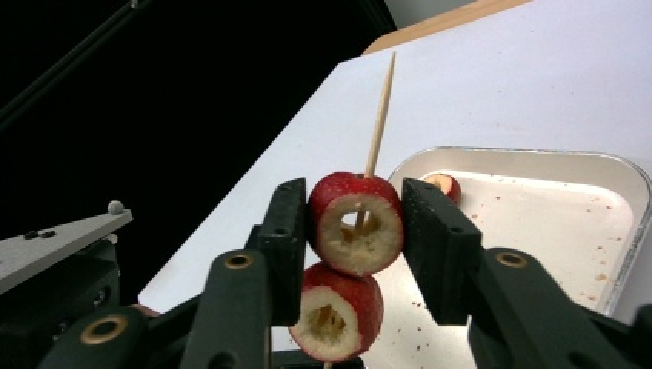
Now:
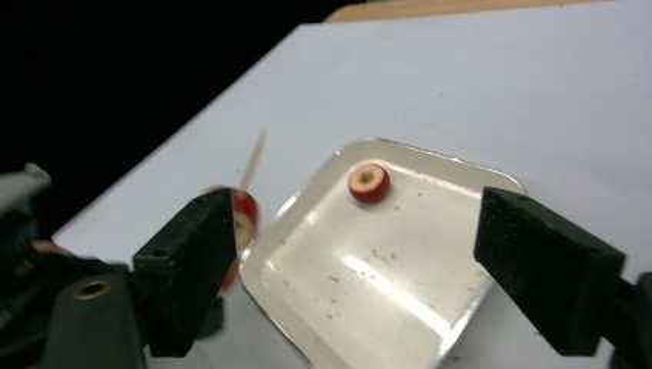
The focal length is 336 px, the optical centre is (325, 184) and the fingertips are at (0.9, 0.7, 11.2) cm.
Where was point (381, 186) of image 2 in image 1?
[451, 196]
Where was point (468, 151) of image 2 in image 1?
[548, 140]
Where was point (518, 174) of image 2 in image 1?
[620, 153]
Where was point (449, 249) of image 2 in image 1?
[549, 253]
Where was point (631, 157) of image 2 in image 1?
out of view
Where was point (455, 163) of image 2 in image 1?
[536, 155]
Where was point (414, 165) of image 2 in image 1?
[485, 167]
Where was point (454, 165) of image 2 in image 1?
[534, 157]
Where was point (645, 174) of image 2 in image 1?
out of view
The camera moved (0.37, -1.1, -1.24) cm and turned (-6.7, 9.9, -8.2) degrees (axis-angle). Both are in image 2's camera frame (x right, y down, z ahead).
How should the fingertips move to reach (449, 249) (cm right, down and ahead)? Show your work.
Same point in image 1: (549, 253)
Lens distortion: small
Corrected for the turn = (549, 253) rotated by (6.7, -9.9, 8.2) degrees = (462, 233)
Shift in y = 233 - 249 = -16 px
Pixels from centre = 233 - 184 = 49 px
Depth = (focal length * move down - pixels from centre * move ahead) / shift = (336 * (-1.1) - 49 * (-1.24)) / (-16) = (-369.6 - (-60.76)) / (-16) = -308.84 / (-16) = 19.3 cm
Right of the camera = (x - centre x) * depth / focal length = (449 - 325) * 19.3 / 336 = 7.1 cm
Down from the camera = (y - centre y) * depth / focal length = (249 - 184) * 19.3 / 336 = 3.7 cm
From the fingertips = (right, down, depth) - fingertips = (7.1, 3.7, 19.3) - (0.9, 0.7, 11.2) = (6.2, 3.0, 8.1) cm
Between the fingers? no
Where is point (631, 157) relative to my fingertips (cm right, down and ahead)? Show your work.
Same point in image 1: out of view, so can't triangulate
Depth ≈ 18.6 cm
Right of the camera ≈ 17.1 cm
Down from the camera ≈ -1.5 cm
From the fingertips = (right, down, depth) - fingertips = (17.1, -1.5, 18.6) - (0.9, 0.7, 11.2) = (16.2, -2.2, 7.4) cm
Between the fingers? no
